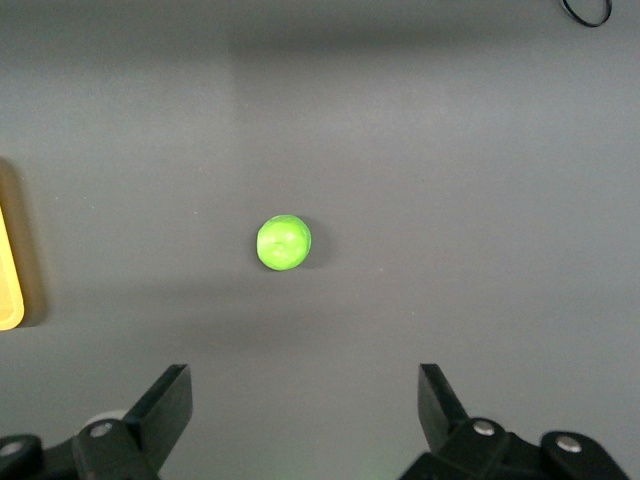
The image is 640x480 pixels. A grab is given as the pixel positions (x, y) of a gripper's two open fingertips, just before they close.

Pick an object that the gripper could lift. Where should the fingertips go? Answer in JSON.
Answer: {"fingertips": [[255, 227], [312, 256]]}

